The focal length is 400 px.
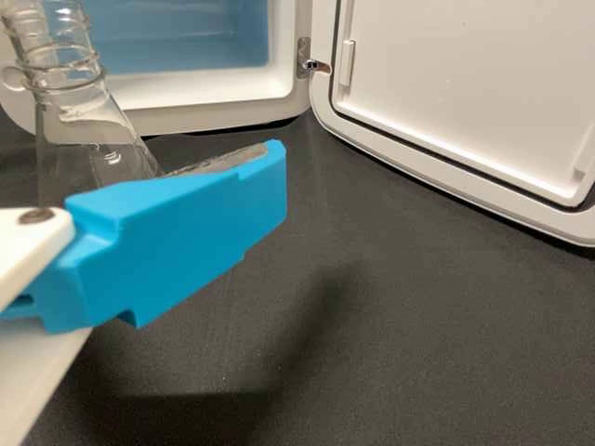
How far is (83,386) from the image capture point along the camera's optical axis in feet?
0.613

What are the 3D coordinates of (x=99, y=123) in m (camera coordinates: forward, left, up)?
(0.208, 0.099, 0.051)

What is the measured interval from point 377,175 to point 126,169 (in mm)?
195

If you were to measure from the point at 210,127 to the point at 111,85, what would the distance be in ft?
0.347

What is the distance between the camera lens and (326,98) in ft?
1.178

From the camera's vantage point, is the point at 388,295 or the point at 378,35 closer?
the point at 388,295

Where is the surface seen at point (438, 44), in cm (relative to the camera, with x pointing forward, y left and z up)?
(27.0, -9.5, 11.9)

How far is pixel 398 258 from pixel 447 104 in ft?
0.377

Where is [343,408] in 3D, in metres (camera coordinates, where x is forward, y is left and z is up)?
(0.182, -0.022, -0.082)

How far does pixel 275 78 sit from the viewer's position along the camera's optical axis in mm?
413

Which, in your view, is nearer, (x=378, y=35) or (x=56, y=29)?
(x=56, y=29)

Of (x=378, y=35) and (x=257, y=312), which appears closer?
(x=257, y=312)

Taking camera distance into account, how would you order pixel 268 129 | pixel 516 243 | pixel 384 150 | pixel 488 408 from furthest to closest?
1. pixel 268 129
2. pixel 384 150
3. pixel 516 243
4. pixel 488 408

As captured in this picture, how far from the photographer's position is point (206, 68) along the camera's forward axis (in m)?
0.436

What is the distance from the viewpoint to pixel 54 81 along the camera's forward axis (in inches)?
7.50

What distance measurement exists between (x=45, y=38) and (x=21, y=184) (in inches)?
6.43

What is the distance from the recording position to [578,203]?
244mm

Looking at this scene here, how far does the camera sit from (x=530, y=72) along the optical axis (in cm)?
23.6

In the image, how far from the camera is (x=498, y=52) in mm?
245

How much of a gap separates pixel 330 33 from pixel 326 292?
0.215 meters

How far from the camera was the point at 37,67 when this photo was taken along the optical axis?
0.186m

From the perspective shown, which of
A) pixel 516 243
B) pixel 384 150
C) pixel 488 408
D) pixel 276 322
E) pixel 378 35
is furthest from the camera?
pixel 384 150

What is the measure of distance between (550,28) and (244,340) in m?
0.233
